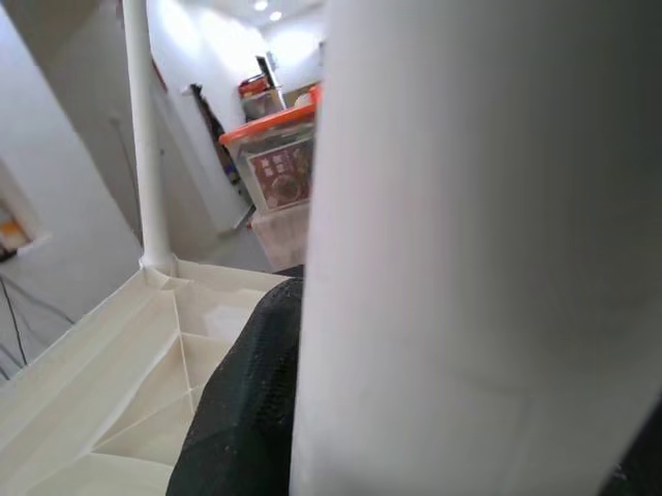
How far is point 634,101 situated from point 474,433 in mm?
55

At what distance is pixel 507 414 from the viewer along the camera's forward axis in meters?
0.065

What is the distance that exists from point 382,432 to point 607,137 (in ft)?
0.190

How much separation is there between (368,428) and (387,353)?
0.66 inches

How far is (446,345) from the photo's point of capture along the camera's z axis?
6.1cm

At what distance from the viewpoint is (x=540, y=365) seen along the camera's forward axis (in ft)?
0.200

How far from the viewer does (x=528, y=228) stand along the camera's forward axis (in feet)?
0.189

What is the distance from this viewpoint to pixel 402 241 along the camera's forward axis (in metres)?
0.060

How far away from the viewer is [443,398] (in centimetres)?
6.5

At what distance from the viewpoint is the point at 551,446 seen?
0.068 meters

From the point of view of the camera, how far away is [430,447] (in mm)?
71

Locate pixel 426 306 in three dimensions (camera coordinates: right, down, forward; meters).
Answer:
(0.014, 0.009, 0.060)

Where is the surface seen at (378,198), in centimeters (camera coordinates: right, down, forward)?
(0.7, -0.6, 6.1)

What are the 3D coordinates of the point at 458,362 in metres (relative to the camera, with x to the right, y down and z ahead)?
(0.019, 0.018, 0.062)

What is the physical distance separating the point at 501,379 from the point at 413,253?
24 mm

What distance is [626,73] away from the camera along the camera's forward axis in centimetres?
5.7

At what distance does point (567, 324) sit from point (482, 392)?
0.052 ft
